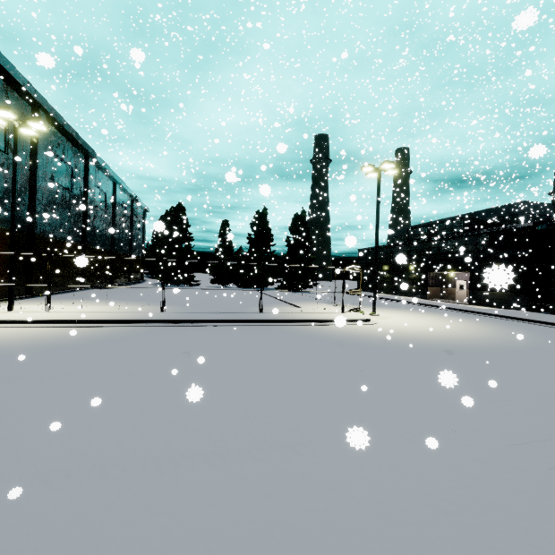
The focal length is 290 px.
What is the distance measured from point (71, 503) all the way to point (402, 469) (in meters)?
4.10

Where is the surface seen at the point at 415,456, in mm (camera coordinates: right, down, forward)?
(2071, 2673, 4295)

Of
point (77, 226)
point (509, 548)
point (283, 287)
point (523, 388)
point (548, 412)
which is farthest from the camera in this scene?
point (283, 287)

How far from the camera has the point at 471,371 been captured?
839 centimetres

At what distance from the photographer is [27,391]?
19.9ft

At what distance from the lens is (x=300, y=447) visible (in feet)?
14.5

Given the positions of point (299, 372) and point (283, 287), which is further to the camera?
point (283, 287)

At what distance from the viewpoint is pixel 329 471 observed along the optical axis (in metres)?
3.90

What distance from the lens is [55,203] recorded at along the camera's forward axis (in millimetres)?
26845

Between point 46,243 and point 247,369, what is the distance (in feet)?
89.4

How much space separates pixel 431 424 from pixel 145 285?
54166 mm

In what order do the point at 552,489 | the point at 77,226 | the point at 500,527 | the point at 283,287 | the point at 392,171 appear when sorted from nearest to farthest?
the point at 500,527 < the point at 552,489 < the point at 392,171 < the point at 77,226 < the point at 283,287

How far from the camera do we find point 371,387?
6.95 metres

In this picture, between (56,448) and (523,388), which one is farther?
(523,388)

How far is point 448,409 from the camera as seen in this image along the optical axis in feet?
19.3

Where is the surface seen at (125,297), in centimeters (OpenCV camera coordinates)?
(-1334, 178, 2531)

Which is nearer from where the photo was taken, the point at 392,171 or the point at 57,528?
the point at 57,528

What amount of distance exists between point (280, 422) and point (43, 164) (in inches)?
1165

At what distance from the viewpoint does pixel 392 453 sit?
433cm

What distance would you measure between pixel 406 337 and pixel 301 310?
24.5 feet

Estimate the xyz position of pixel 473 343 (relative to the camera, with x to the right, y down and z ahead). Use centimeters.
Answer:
(846, 284, 1229)

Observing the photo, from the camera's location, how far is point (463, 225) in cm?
3520

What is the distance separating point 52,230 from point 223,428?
99.1 ft
